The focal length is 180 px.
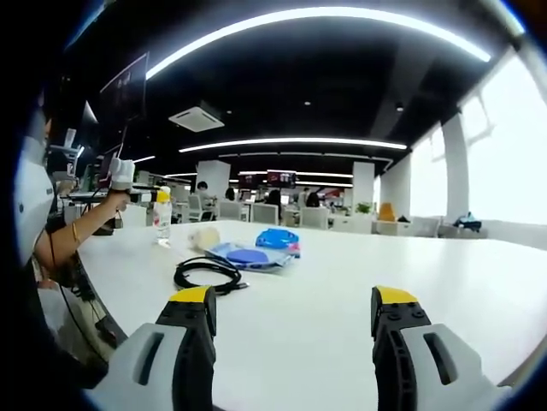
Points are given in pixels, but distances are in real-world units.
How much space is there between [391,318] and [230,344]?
0.529ft

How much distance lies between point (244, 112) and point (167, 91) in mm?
1732

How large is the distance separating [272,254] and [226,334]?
0.297 meters

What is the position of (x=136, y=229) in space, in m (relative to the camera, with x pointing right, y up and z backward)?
(-0.659, -0.092, -0.572)

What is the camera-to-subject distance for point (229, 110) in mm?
3232

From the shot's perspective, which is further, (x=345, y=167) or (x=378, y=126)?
(x=345, y=167)

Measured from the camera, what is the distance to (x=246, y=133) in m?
4.206

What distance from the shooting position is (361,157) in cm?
505.1

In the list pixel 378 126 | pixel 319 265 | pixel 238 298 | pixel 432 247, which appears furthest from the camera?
pixel 378 126

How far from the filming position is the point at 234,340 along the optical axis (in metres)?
0.151

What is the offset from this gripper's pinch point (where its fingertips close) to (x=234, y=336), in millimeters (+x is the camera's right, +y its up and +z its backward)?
(-72, -86, -31)

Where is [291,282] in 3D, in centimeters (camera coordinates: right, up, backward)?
(0.4, -14.3, -32.8)

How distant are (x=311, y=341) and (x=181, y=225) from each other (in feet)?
3.013

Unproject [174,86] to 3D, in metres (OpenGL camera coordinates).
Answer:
(-2.040, 2.187, -2.190)

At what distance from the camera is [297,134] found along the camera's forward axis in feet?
14.080

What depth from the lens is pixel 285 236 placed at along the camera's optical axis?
55.4cm

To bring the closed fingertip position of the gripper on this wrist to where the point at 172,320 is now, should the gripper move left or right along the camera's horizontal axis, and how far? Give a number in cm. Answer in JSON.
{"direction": "left", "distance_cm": 6.7}

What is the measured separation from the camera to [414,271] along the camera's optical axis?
37.0 centimetres

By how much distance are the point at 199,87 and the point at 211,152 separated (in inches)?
104.58

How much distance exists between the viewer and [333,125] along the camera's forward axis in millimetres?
3801

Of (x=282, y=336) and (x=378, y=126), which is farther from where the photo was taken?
(x=378, y=126)

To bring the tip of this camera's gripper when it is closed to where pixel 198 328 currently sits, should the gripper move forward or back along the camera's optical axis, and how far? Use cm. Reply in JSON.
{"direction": "back", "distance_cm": 6.5}

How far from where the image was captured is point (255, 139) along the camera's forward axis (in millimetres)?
4353

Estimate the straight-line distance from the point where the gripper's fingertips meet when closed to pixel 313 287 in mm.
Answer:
210

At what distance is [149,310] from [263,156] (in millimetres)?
5448

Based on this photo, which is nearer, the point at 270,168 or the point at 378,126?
the point at 378,126

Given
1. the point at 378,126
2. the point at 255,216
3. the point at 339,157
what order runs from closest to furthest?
the point at 255,216
the point at 378,126
the point at 339,157
